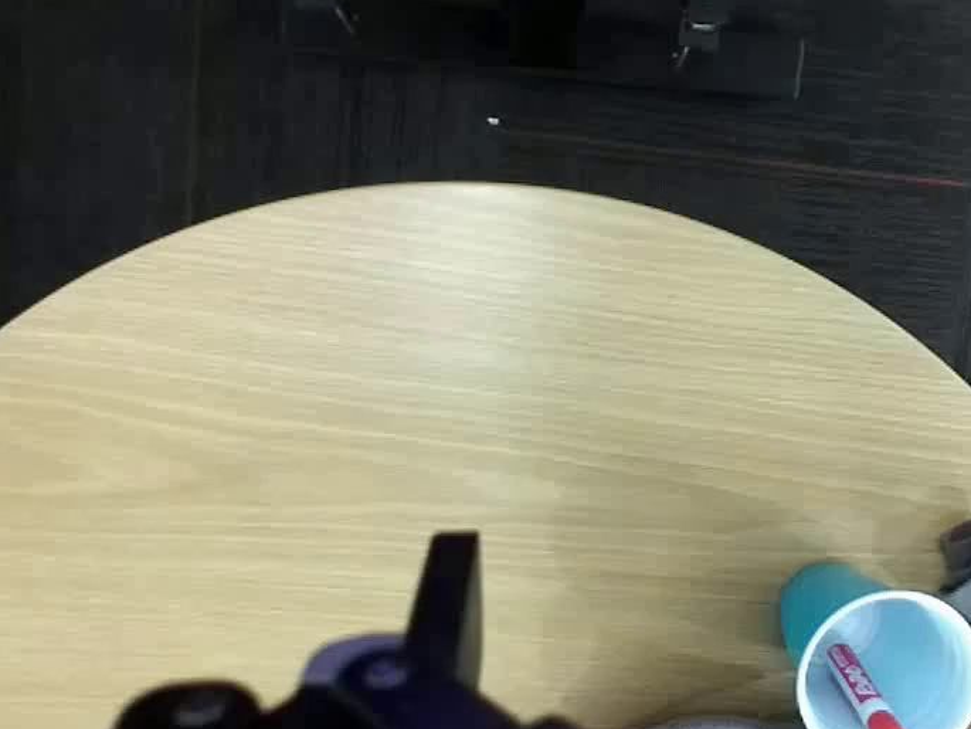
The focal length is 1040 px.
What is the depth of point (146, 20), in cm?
132.5
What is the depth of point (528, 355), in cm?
62.1
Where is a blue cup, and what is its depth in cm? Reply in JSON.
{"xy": [828, 585], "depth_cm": 61.2}
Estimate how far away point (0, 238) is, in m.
1.362
